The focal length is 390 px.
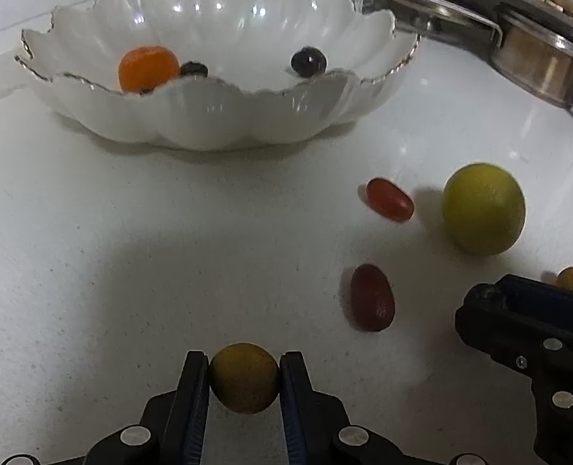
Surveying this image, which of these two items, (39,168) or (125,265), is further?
(39,168)

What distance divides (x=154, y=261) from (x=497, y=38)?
0.52 metres

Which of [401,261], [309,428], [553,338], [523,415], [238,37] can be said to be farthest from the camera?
[238,37]

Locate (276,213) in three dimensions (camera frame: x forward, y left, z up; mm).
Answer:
(203, 5, 10)

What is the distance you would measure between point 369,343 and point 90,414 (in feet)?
0.38

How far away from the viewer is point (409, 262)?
0.624 feet

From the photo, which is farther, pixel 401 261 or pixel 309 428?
pixel 401 261

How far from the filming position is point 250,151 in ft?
0.78

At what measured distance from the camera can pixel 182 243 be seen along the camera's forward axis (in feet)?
0.60

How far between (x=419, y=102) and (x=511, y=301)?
23.4 cm

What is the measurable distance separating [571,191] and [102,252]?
0.35 meters

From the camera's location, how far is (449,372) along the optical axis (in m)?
0.15

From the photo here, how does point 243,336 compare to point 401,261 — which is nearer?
point 243,336

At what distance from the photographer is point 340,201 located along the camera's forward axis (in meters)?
0.21

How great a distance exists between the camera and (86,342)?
14.0cm

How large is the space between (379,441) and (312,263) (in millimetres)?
115

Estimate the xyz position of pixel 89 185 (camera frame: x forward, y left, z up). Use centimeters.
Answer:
(20.4, 11.3, 2.9)

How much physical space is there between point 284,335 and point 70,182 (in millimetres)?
155

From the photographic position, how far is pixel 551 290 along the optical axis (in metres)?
0.13

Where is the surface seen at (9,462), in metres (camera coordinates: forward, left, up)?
(0.053, 0.054, -0.046)

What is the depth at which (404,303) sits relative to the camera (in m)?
0.17

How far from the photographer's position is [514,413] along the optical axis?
138 millimetres

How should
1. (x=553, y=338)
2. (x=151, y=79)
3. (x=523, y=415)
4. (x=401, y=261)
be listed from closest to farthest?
(x=553, y=338) < (x=523, y=415) < (x=401, y=261) < (x=151, y=79)
